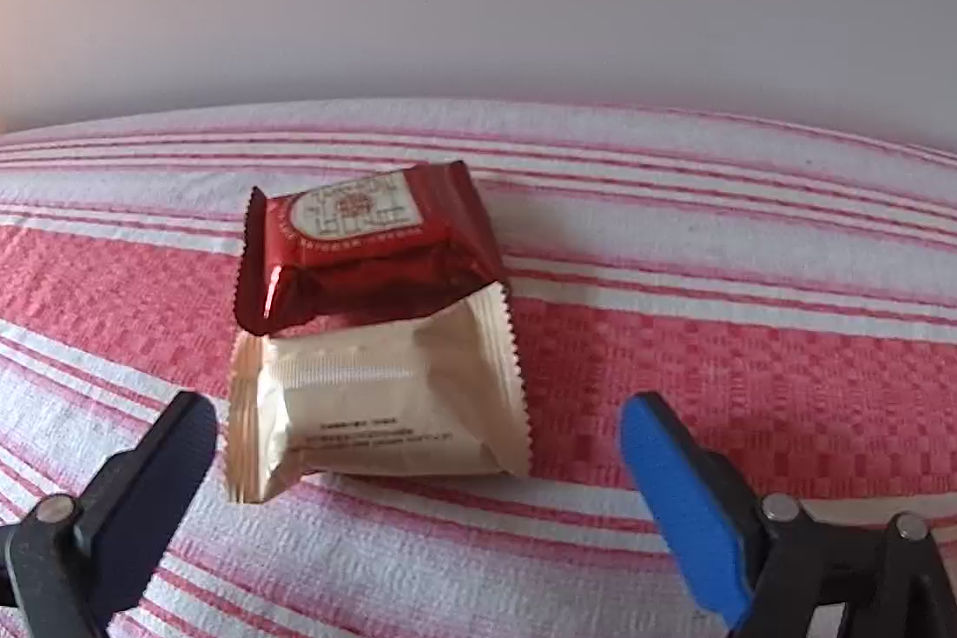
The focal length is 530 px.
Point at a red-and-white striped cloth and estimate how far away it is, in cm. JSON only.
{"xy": [833, 306], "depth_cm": 12.9}
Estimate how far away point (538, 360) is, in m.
0.138
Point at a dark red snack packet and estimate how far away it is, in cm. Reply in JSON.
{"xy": [399, 242], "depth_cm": 13.9}
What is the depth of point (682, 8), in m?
0.170
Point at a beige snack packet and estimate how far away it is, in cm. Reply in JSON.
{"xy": [423, 395], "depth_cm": 11.2}
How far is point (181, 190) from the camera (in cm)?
21.3
